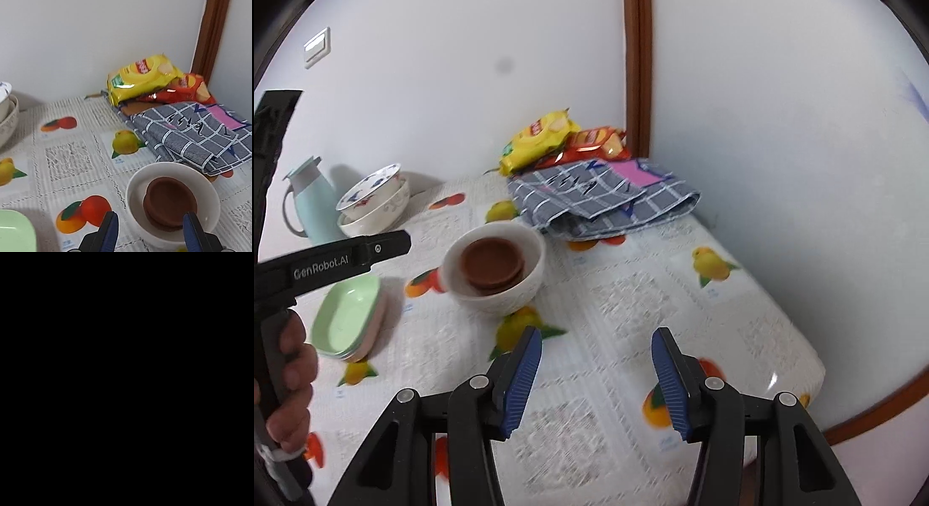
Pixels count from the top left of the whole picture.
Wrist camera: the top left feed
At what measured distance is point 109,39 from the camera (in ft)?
1.677

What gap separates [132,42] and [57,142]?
1.158 feet

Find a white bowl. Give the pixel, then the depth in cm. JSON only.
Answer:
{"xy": [207, 200], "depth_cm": 23.2}

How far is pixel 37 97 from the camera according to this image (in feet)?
1.649

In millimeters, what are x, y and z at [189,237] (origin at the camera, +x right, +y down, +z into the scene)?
(31, 55, 84)

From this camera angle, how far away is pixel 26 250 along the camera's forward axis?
7.53 inches

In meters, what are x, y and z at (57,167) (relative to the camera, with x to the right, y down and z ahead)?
(-0.120, 0.068, 0.327)

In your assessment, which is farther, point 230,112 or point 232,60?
point 232,60

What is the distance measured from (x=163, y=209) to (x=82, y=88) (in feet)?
1.407

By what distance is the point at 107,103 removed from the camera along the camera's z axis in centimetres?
51.7

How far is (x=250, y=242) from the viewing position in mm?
214

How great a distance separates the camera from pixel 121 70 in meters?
0.495

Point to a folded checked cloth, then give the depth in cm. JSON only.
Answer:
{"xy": [202, 133], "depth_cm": 38.3}

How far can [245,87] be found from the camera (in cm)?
52.8

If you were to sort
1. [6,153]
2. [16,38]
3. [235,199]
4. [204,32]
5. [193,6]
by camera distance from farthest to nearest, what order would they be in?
1. [204,32]
2. [193,6]
3. [16,38]
4. [6,153]
5. [235,199]

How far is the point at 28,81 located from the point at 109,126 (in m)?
0.258

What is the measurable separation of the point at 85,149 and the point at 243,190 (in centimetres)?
30.8

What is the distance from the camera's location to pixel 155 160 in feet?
1.160

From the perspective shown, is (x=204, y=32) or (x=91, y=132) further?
(x=204, y=32)
